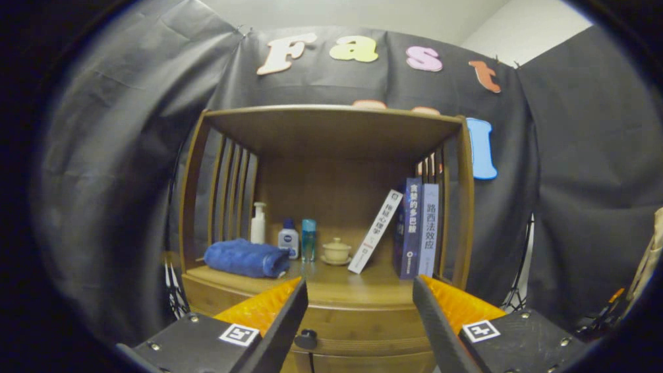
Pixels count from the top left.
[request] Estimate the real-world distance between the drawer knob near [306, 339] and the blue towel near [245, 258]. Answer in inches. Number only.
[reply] 8.7
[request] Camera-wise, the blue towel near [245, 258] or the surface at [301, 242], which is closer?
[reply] blue towel near [245, 258]
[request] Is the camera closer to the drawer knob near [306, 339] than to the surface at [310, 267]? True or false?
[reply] True
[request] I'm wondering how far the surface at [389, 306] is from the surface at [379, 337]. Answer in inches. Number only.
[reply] 2.7
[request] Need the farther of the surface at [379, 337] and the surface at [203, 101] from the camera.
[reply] surface at [203, 101]
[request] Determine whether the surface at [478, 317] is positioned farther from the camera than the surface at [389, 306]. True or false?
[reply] False
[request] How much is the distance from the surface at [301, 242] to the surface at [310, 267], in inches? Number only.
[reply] 5.0
